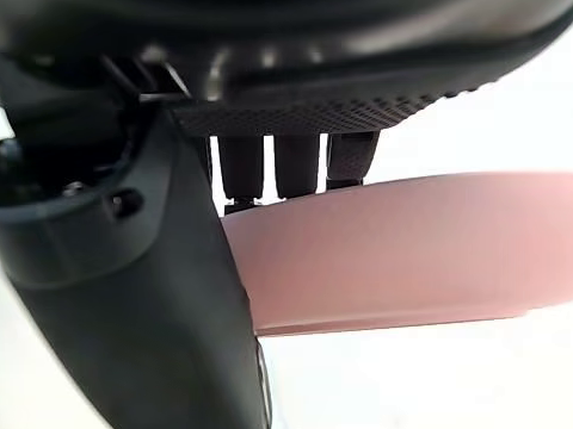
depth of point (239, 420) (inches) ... 3
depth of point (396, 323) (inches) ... 4
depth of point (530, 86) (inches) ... 19
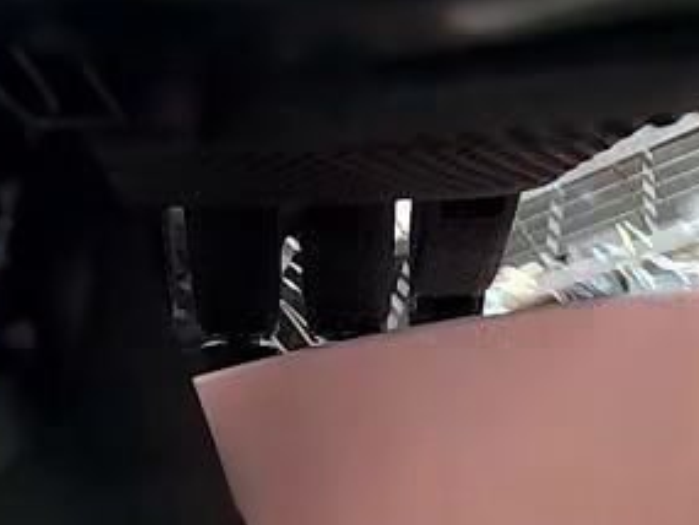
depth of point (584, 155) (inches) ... 3
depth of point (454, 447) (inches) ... 3
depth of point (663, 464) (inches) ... 3
